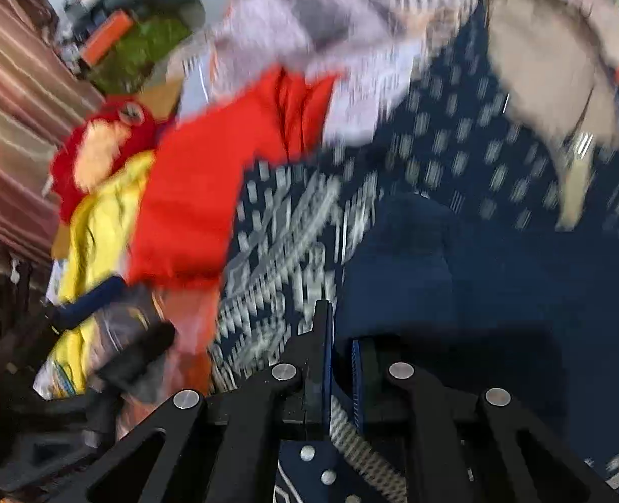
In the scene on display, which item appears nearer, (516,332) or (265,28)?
(516,332)

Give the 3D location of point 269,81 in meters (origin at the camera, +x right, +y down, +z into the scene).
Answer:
(-0.052, -0.203, 0.331)

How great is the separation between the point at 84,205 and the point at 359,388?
0.516m

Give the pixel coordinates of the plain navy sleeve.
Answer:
[419,263]

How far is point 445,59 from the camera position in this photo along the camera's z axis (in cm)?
22.1

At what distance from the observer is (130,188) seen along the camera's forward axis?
0.438 meters

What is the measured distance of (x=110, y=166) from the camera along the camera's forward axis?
50.8cm

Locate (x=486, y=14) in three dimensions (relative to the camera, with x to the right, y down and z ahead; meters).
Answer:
(0.180, -0.246, 0.211)

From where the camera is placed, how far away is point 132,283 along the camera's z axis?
1.118ft

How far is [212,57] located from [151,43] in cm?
113.0

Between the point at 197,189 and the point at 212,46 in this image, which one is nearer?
the point at 197,189

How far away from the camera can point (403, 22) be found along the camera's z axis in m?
0.354

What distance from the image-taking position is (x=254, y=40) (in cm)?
38.8

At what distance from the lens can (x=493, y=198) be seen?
166 millimetres

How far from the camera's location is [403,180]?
0.678ft

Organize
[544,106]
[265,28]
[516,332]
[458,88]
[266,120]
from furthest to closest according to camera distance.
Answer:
1. [265,28]
2. [266,120]
3. [458,88]
4. [544,106]
5. [516,332]

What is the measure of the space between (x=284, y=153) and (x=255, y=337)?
175mm

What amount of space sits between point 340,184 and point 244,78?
321mm
